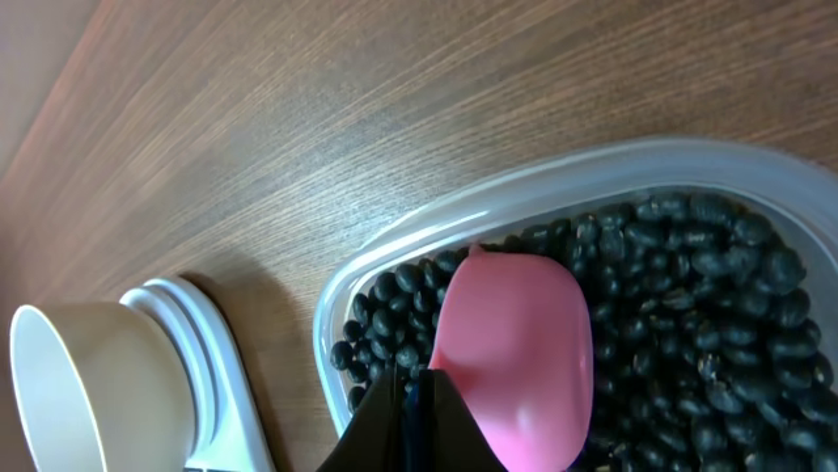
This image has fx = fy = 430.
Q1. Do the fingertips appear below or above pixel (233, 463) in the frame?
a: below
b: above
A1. b

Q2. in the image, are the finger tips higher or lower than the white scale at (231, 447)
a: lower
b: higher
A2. b

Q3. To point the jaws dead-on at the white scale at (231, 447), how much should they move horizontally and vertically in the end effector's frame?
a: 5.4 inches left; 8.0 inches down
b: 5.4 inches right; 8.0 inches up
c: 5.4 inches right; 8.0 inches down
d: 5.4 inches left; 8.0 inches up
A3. a

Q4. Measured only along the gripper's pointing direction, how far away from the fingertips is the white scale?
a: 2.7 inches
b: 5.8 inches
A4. b

